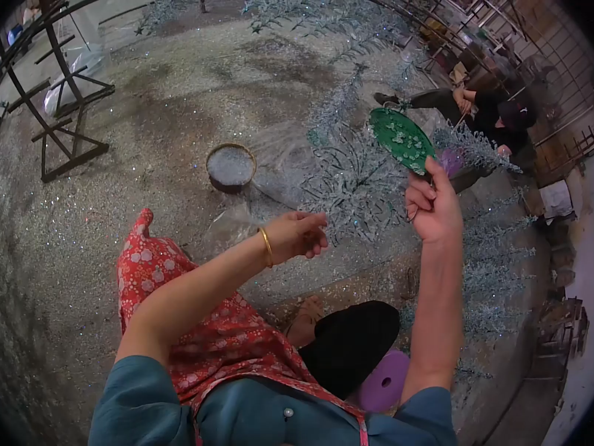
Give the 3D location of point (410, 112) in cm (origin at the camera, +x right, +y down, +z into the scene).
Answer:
(82.0, -78.7, 134.9)

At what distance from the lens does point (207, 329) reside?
0.362 metres

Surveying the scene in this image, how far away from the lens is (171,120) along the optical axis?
81.8 centimetres

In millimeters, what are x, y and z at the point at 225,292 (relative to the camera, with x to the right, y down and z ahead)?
(-101, 99, 302)

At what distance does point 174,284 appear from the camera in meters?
0.257

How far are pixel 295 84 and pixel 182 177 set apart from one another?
0.798 meters

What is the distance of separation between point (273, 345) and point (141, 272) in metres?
0.282

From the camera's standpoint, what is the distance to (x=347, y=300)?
2.761 feet

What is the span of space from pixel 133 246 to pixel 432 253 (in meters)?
0.423

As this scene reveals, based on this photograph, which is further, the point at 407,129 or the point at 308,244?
the point at 308,244

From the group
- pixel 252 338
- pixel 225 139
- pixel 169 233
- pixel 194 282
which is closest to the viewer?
pixel 194 282

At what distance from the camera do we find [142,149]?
75.7 cm

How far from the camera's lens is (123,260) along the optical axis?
28.2 centimetres

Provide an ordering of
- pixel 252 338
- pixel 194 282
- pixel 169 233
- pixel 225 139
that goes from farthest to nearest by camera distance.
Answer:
pixel 225 139, pixel 169 233, pixel 252 338, pixel 194 282

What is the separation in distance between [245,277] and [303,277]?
21.11 inches

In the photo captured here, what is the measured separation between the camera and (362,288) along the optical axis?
882mm

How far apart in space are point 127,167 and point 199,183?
33.6 cm

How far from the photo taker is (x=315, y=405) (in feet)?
0.696

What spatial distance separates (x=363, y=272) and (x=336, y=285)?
138 mm

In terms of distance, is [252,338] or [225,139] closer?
[252,338]

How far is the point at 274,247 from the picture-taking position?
311mm

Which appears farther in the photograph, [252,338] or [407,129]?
[252,338]

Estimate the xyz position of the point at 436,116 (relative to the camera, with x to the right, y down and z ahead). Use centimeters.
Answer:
(112.5, -85.2, 142.5)
